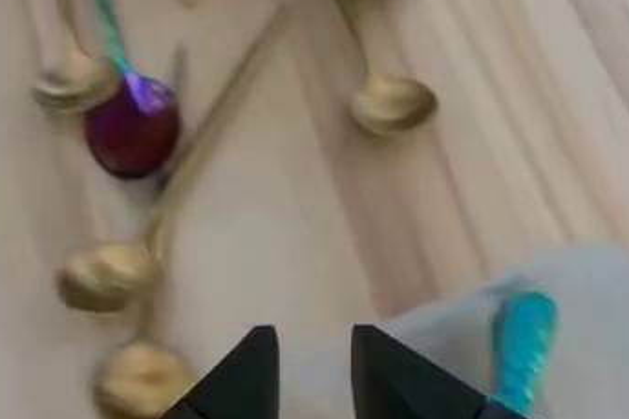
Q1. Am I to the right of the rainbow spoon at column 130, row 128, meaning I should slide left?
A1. Yes.

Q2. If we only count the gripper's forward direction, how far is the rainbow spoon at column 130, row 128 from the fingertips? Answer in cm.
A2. Approx. 15.5 cm.

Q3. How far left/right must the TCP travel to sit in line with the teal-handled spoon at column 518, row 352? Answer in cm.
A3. Just about 7.6 cm right.

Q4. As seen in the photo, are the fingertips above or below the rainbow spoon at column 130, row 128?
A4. In the photo, the fingertips are below the rainbow spoon at column 130, row 128.

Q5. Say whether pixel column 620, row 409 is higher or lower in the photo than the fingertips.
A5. Pixel column 620, row 409 is lower in the photo.

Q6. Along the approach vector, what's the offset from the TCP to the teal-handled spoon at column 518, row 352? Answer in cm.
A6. 8.3 cm.

